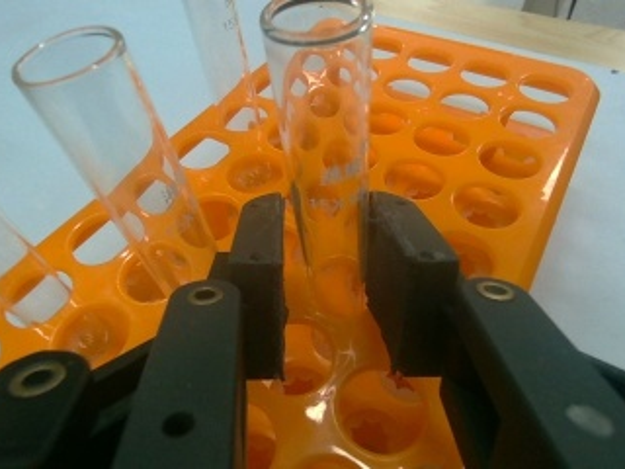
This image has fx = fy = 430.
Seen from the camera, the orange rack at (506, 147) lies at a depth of 14 cm.
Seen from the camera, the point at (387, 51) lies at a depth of 19 cm.
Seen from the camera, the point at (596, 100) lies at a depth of 16 cm.
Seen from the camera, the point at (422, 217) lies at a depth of 9 cm.
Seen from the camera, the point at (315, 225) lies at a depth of 8 cm.
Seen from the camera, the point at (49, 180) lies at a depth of 21 cm.
